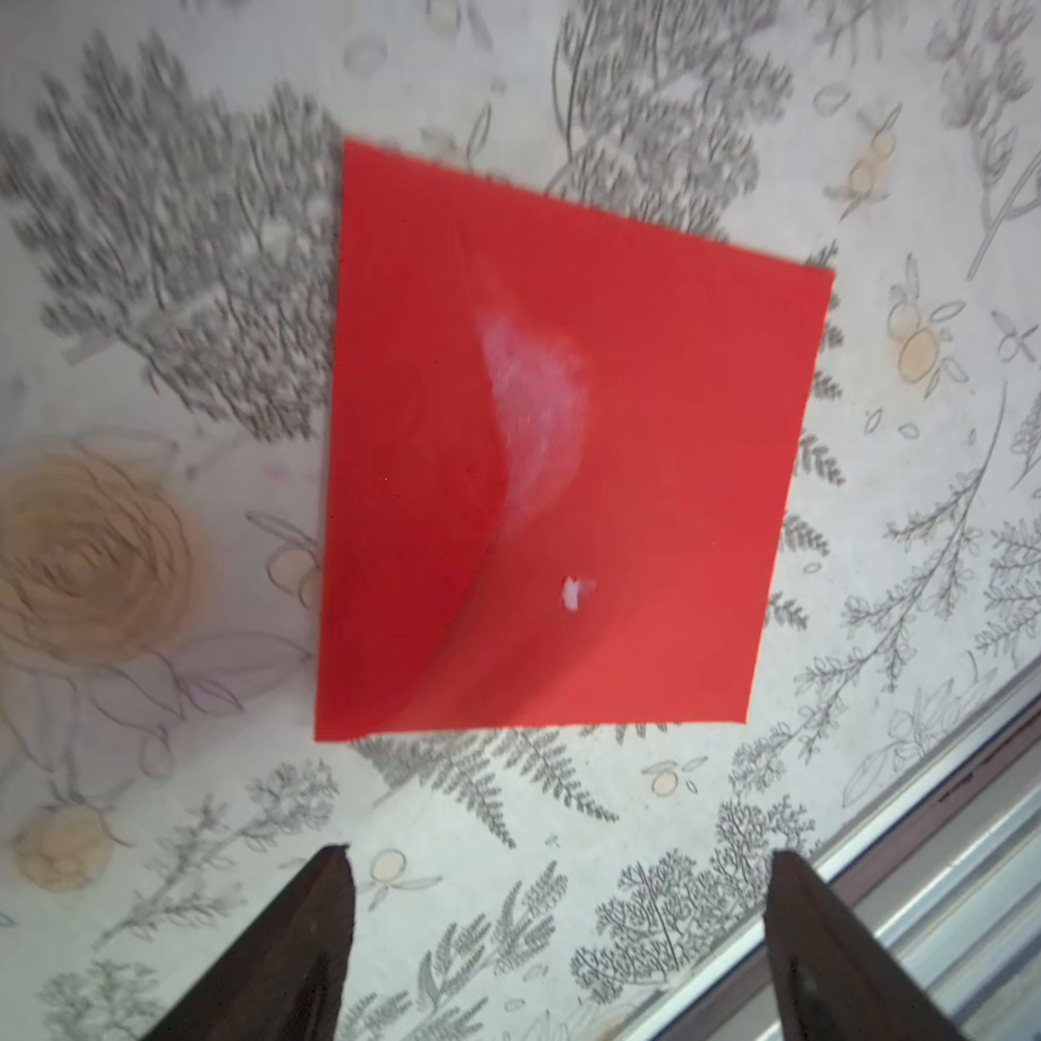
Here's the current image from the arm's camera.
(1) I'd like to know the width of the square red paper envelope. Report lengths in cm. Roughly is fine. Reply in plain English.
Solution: Close to 11 centimeters.
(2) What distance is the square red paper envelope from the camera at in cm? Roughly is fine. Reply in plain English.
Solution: 12 centimeters from the camera.
